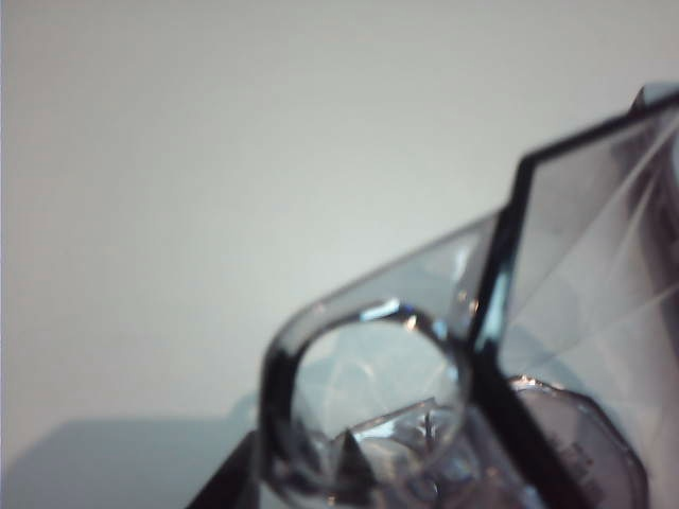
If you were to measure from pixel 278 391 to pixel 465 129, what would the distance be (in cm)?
13.9

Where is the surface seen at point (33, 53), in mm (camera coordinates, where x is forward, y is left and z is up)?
(251, 164, 106)

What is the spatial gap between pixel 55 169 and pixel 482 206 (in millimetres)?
180

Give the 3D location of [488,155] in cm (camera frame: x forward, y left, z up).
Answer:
(20.8, -6.0, 4.3)

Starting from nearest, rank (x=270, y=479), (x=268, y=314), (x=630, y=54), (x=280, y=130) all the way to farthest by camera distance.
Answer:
1. (x=270, y=479)
2. (x=268, y=314)
3. (x=280, y=130)
4. (x=630, y=54)

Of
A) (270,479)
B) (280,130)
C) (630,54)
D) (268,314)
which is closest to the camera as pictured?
(270,479)

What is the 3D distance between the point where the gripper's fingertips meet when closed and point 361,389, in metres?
0.061

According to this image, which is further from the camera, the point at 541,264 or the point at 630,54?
the point at 630,54

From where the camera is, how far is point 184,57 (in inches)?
9.72

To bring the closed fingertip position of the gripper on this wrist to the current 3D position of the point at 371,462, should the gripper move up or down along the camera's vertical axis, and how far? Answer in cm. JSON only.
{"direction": "down", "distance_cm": 2.3}

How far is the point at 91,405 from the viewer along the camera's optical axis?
0.154m

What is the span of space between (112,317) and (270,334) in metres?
0.056

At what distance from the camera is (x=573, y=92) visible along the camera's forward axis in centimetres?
22.8

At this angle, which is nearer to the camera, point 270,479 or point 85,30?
point 270,479

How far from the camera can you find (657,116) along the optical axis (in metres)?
0.198

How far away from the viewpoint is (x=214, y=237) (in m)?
0.188

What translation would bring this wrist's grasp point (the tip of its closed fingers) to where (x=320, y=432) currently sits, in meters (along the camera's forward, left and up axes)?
(0.053, -0.001, -0.016)

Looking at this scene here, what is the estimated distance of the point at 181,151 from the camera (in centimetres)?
21.2

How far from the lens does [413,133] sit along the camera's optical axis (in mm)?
216

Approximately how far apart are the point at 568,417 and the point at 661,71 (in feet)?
0.610

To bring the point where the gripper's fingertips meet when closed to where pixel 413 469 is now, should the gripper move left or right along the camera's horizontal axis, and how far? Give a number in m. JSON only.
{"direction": "right", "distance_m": 0.028}

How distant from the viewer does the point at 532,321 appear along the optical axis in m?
0.165

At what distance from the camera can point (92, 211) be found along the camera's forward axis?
19.5 centimetres

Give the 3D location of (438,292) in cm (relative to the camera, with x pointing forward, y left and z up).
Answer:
(17.2, -3.2, -1.3)

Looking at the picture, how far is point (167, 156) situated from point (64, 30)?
0.395 ft

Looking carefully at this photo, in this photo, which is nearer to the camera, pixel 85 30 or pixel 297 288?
pixel 297 288

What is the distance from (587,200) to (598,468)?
0.101m
